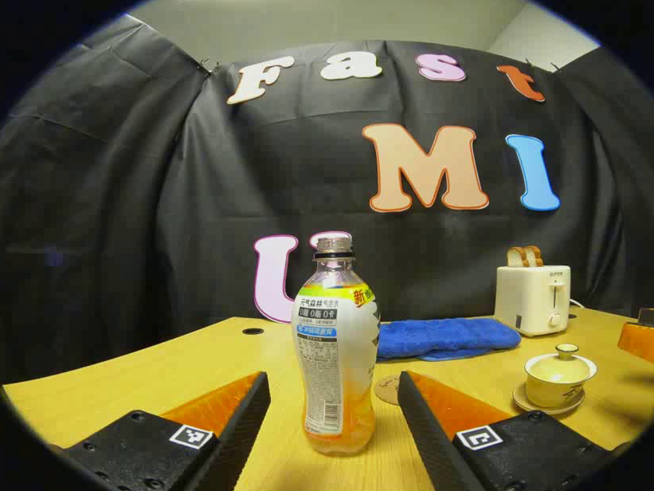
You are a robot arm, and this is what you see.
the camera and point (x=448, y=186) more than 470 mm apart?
Yes
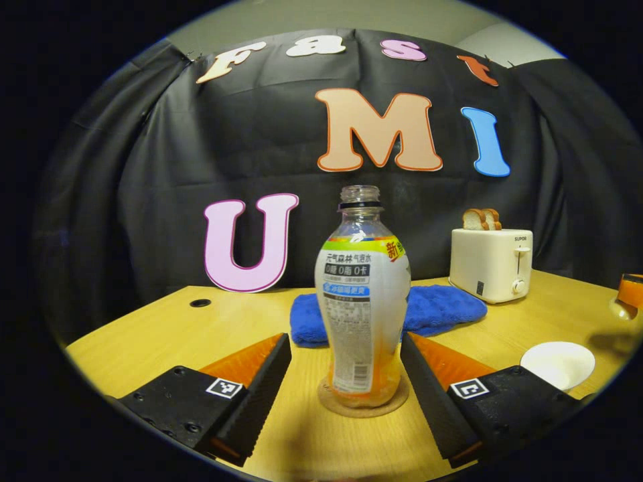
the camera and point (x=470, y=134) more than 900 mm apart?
No
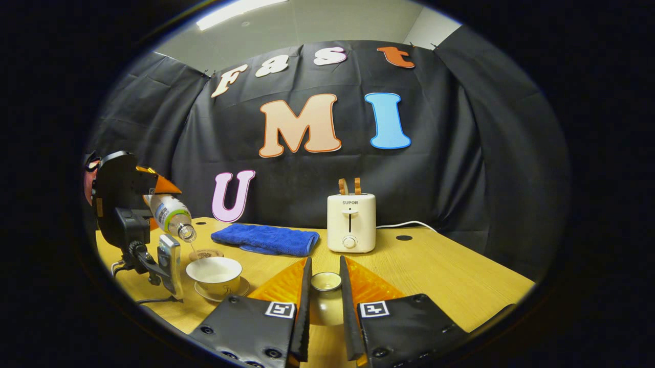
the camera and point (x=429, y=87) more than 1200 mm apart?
No
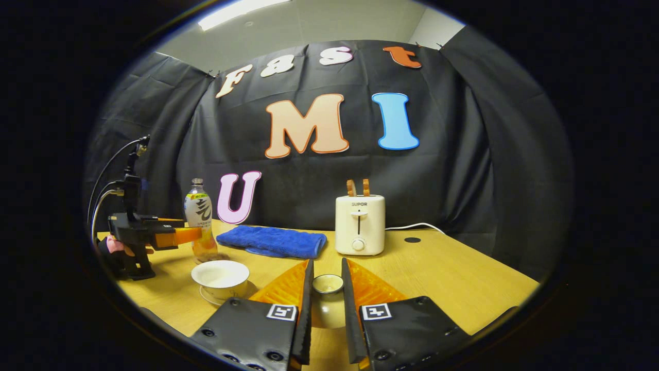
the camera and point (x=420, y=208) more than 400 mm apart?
Yes
